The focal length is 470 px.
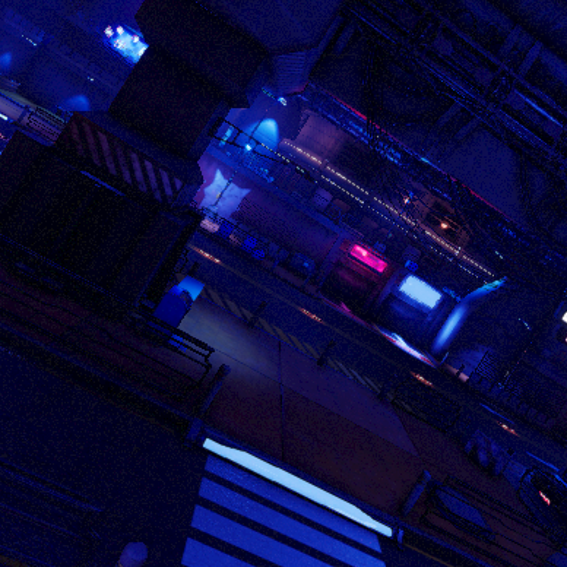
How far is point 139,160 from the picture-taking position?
11769 mm

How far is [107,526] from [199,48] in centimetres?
983

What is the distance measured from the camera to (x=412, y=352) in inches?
1308

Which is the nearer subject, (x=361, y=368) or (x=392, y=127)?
(x=392, y=127)

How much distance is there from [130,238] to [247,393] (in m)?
4.66

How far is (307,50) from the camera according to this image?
1139 cm

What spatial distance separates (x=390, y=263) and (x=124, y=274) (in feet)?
89.5

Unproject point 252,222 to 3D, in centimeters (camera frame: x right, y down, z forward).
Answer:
(-216, -476, 3593)

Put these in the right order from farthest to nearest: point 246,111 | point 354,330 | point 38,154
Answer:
point 246,111
point 354,330
point 38,154

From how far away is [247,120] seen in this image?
173 ft

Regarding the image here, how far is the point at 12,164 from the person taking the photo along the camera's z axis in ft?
36.6

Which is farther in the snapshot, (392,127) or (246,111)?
(246,111)

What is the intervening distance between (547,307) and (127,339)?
34871 millimetres

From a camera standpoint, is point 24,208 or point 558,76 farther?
point 558,76

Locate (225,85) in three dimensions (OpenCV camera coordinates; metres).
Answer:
(-1.39, -4.98, 11.59)

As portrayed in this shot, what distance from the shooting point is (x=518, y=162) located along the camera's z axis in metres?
15.5

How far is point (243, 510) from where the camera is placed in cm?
840

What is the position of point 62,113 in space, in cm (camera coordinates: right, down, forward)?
(-1764, -1410, 4009)

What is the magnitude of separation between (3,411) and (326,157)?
3614 cm

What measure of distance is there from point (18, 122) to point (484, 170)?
26004mm

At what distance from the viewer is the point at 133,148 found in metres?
11.7

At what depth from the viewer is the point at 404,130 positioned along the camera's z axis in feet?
50.0

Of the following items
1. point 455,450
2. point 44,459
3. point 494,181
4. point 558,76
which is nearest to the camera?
point 44,459
